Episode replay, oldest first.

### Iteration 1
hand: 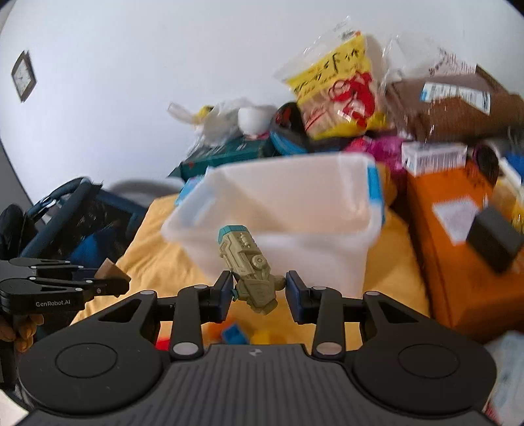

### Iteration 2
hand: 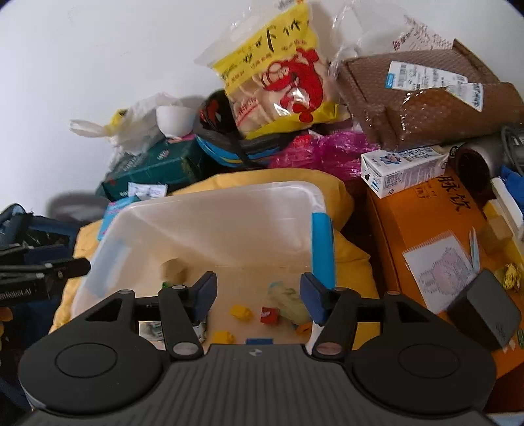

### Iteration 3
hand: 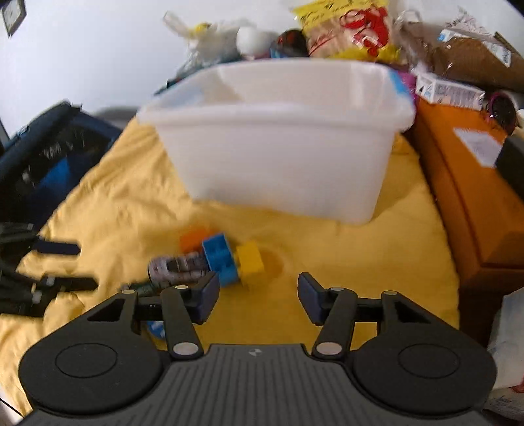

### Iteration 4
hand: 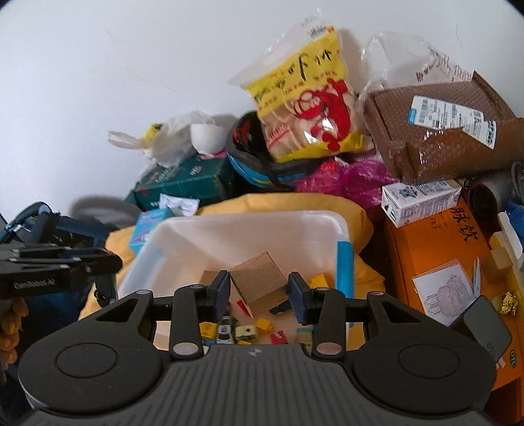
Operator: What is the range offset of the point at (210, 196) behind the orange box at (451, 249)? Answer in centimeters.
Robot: 29.7cm
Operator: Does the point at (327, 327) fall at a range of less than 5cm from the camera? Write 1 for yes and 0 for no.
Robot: 0
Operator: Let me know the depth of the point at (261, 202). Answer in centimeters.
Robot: 44.3cm
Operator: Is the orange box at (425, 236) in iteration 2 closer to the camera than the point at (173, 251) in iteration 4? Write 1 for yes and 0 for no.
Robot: 1
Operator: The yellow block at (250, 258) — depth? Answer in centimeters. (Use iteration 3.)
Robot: 21.0cm
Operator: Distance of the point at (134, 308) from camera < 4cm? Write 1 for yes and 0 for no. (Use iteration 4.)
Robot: 0
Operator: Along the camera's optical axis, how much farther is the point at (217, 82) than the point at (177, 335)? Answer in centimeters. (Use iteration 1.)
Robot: 59.2cm
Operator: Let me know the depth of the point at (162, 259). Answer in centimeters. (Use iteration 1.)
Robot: 46.3cm
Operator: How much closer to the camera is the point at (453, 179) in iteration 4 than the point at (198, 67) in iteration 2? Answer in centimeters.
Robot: 21.3cm
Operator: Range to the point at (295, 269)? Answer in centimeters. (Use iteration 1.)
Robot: 26.7cm
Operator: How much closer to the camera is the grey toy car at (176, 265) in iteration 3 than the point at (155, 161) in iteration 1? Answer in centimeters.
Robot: 70.1cm
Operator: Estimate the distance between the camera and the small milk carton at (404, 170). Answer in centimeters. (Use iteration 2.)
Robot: 23.5cm
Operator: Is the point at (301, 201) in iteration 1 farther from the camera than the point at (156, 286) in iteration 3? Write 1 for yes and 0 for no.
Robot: 1
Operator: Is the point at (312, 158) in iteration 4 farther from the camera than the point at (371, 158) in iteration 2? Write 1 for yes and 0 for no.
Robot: 1
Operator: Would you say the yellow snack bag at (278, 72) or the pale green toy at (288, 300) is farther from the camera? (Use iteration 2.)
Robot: The yellow snack bag
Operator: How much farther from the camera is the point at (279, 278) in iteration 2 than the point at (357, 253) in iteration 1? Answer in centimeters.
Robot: 10.0cm
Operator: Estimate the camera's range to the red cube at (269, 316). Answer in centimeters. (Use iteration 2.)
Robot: 27.7cm
